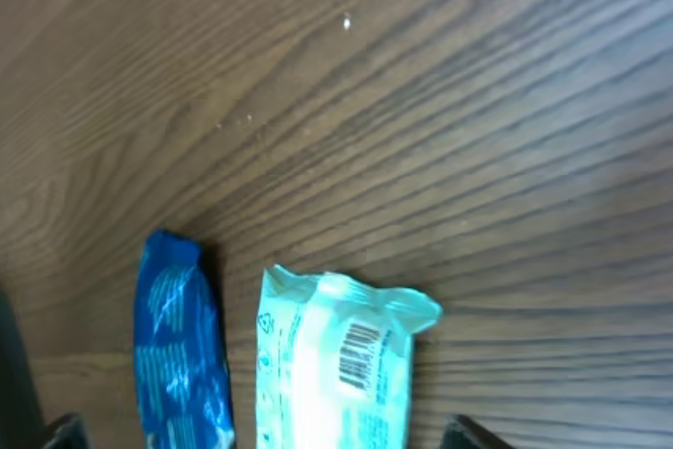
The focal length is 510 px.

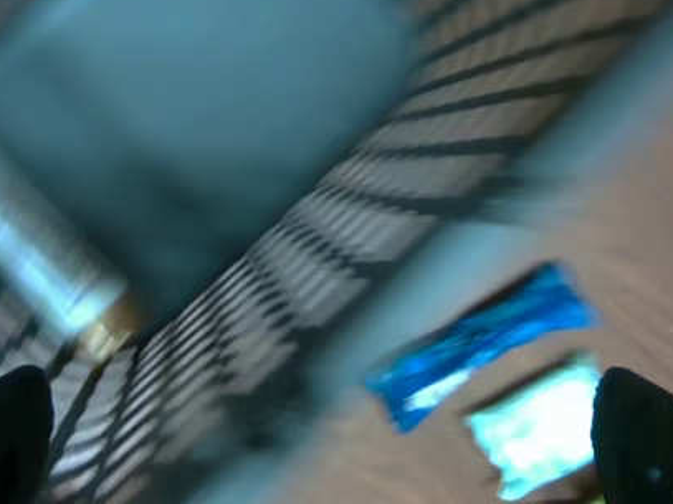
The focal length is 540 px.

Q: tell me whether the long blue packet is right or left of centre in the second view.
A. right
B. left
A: A
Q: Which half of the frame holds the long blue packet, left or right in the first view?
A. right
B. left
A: B
